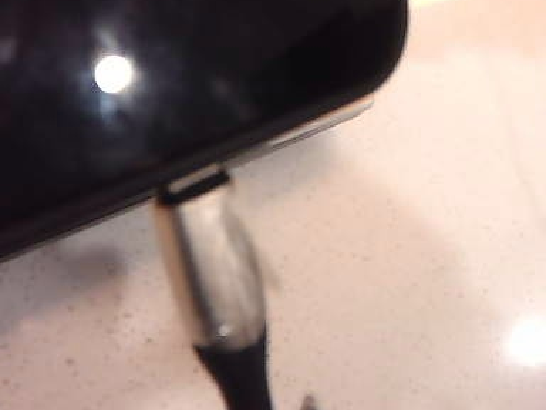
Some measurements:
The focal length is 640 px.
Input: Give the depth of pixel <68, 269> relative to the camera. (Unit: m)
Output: 0.200 m
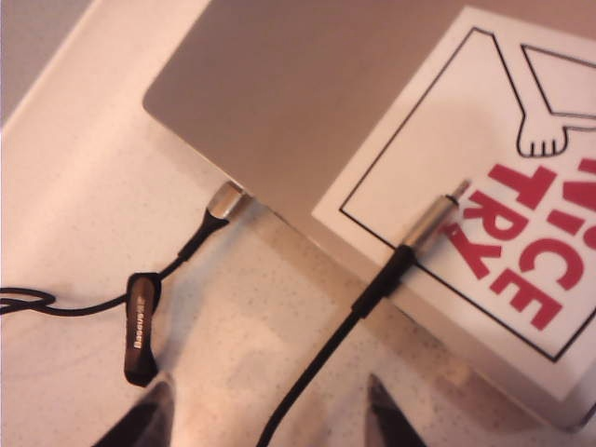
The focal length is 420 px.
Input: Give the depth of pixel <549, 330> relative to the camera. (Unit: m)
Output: 0.107 m
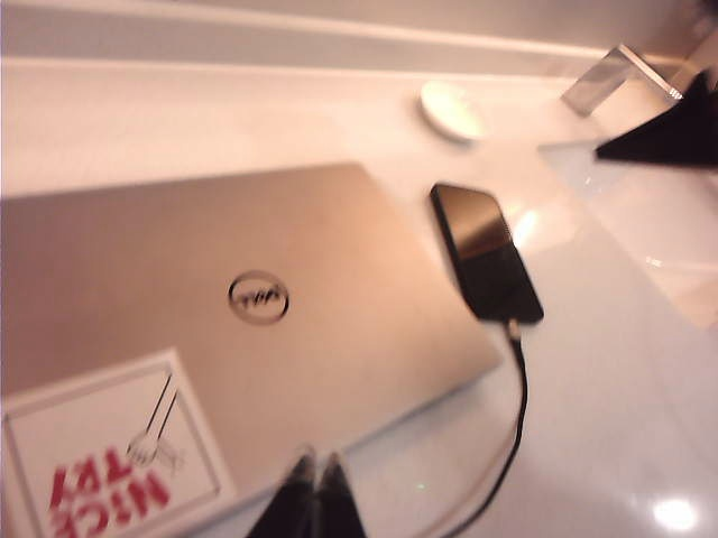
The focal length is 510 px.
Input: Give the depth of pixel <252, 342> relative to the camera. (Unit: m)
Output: 0.317 m
